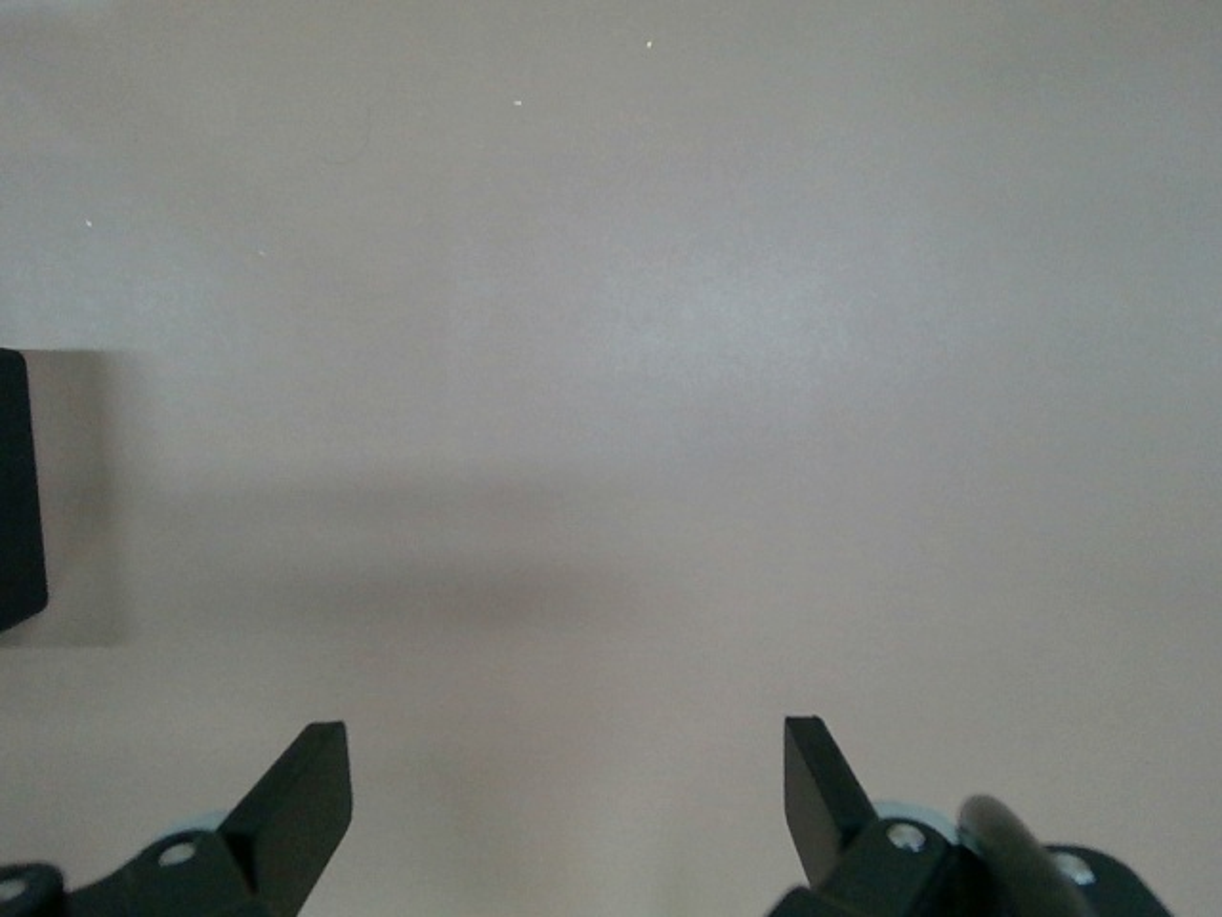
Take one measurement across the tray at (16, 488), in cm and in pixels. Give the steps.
Actual size ≈ 21.1 cm
Opposite edges: (24, 360), (24, 621)
Size in the image = 621 − 360 = 261 px
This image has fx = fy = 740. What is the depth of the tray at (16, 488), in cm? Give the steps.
Distance from the camera = focal length × actual size ÷ size in the image = 740 × 21.1 ÷ 261 = 59.8 cm
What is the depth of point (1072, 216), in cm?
59.6
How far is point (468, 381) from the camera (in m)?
0.61
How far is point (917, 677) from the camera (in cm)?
63.8
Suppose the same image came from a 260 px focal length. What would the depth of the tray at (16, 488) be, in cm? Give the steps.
Distance from the camera = focal length × actual size ÷ size in the image = 260 × 21.1 ÷ 261 = 21.0 cm
